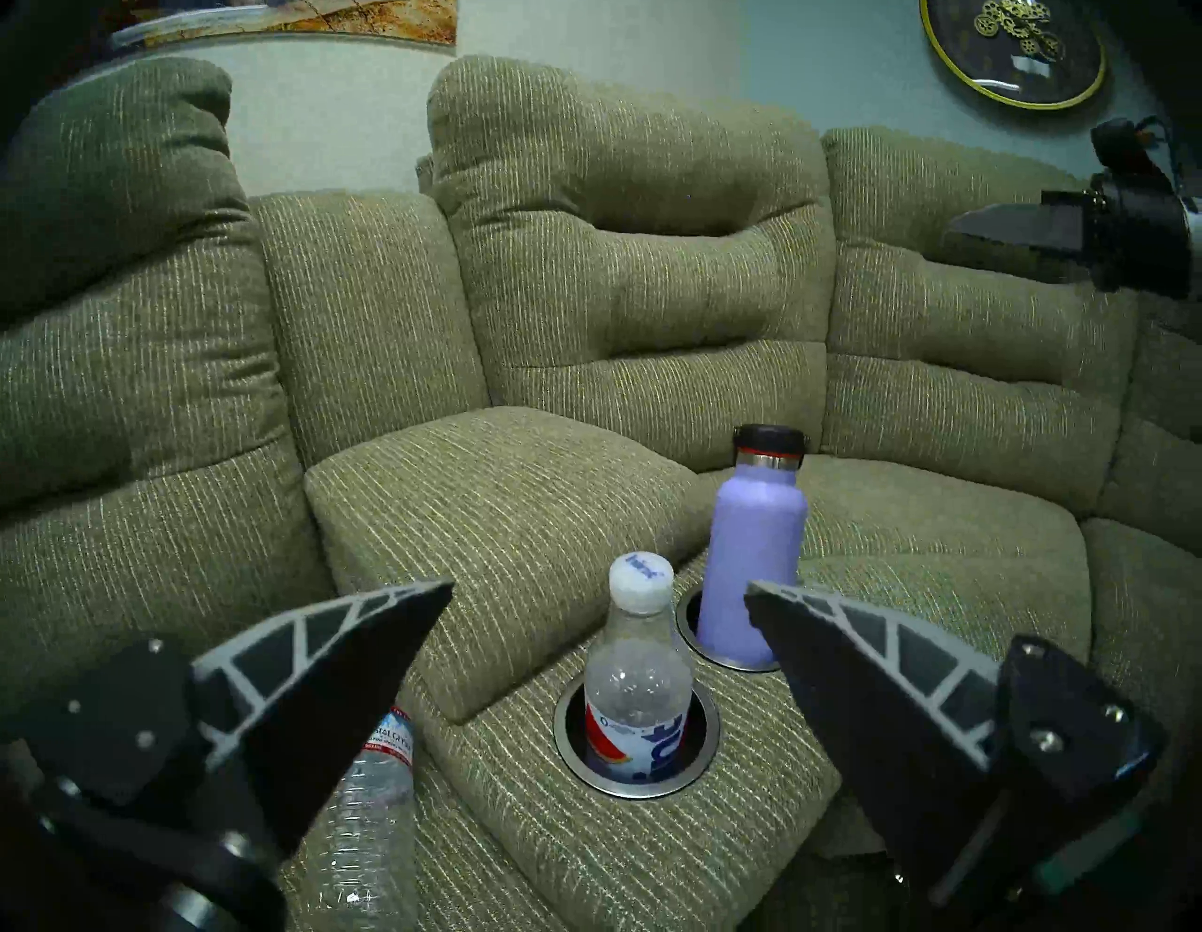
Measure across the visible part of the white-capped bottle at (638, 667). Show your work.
Actual size ≈ 6.2 cm
Edges: (586, 667), (692, 667)
Size in the image = 692 - 586 = 106 px
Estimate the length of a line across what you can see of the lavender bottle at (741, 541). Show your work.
Actual size ≈ 6.9 cm
Edges: (710, 536), (799, 552)
Size in the image = √((799 - 710)² + (552 - 536)²) = 90 px
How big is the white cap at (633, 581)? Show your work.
Actual size ≈ 3.4 cm
Edges: (609, 579), (672, 586)
Size in the image = √((672 - 609)² + (586 - 579)²) = 63 px
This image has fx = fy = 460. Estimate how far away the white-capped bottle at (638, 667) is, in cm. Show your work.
Depth = focal length × actual size / size in the image = 460 × 6.2 / 106 = 26.9 cm
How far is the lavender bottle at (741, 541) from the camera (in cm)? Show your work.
Depth = focal length × actual size / size in the image = 460 × 6.9 / 90 = 35.3 cm
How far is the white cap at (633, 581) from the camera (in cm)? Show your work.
Depth = focal length × actual size / size in the image = 460 × 3.4 / 63 = 24.8 cm
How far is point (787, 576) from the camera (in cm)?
34.6
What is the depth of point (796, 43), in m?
1.187
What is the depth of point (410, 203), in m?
0.649
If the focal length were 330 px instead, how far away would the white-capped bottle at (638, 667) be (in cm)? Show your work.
Depth = focal length × actual size / size in the image = 330 × 6.2 / 106 = 19.3 cm
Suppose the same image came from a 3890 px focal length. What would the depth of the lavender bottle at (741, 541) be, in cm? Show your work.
Depth = focal length × actual size / size in the image = 3890 × 6.9 / 90 = 298.2 cm
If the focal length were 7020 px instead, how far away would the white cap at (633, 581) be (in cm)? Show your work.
Depth = focal length × actual size / size in the image = 7020 × 3.4 / 63 = 378.9 cm
